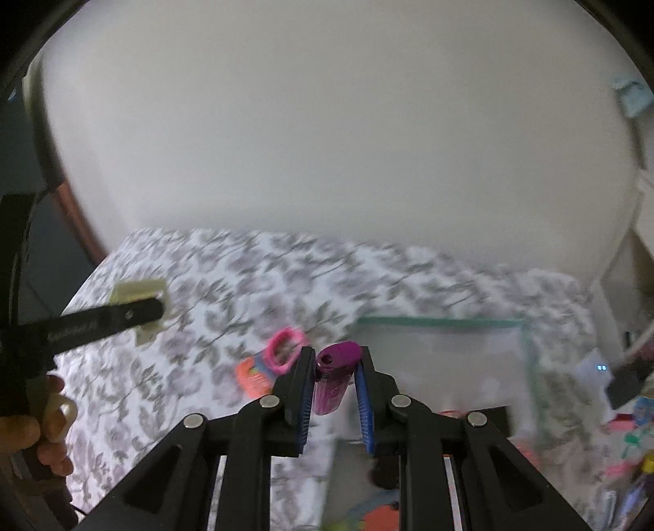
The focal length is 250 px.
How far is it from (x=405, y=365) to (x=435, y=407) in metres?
0.065

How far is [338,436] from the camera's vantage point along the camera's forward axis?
242mm

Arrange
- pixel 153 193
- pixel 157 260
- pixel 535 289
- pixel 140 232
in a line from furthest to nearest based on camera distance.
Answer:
pixel 140 232 > pixel 153 193 > pixel 157 260 > pixel 535 289

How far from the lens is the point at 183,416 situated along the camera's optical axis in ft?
0.858

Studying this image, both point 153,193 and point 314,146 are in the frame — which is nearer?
point 314,146

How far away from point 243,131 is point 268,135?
2.30 inches

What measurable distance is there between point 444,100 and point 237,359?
47.9 cm

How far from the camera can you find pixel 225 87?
334mm

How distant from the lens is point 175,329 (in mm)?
364

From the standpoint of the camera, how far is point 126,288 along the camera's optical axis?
0.143m

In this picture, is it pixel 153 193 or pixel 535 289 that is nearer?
pixel 535 289

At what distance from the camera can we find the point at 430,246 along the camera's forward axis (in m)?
0.431

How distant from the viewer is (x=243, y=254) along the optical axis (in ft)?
1.554

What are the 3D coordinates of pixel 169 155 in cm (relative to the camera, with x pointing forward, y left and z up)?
(47.5, 41.0, 33.5)

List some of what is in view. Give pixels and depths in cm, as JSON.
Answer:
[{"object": "orange flat packet", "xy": [254, 374], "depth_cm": 28.1}, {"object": "magenta translucent plastic lighter", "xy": [333, 378], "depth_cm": 11.1}]

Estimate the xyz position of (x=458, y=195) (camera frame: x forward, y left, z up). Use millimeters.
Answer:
(358, -210, 153)

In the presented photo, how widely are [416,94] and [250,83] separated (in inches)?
11.33

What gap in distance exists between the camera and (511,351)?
0.886 ft
